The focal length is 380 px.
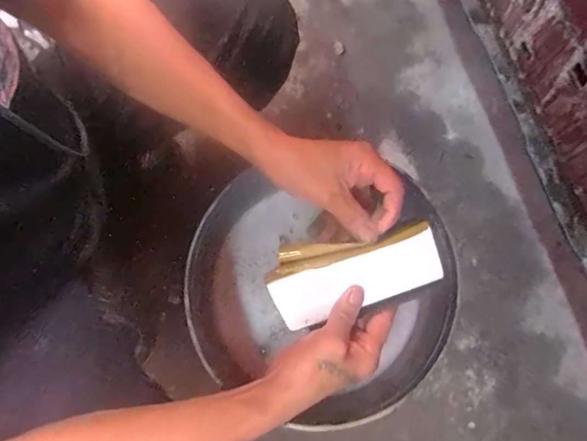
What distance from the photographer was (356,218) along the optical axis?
353 mm

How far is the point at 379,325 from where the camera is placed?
1.225ft

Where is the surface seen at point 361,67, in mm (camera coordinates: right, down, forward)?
(144, -323, 812)

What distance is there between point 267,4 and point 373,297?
0.41 meters

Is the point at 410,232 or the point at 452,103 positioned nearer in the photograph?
the point at 410,232

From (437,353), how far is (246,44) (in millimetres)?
470

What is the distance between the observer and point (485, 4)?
0.43 meters

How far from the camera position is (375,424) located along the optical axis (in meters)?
0.66

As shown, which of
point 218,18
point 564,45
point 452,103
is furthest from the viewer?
point 452,103

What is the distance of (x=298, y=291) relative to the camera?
38.5cm

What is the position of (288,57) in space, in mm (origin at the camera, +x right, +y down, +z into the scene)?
(-7, -232, 549)

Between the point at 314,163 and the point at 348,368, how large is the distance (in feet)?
0.62

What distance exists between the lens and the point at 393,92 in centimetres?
80.6

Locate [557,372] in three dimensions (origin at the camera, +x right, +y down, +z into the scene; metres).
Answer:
(0.465, 0.267, 0.676)

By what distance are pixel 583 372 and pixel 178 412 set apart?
27.97 inches

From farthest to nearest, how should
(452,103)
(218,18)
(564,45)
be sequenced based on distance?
(452,103), (218,18), (564,45)

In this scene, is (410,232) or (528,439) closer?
(410,232)

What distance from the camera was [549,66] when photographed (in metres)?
0.36

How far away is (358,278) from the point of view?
38.9 centimetres

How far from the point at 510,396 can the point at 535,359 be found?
80mm

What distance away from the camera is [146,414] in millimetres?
311

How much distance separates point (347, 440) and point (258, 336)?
31.5 centimetres
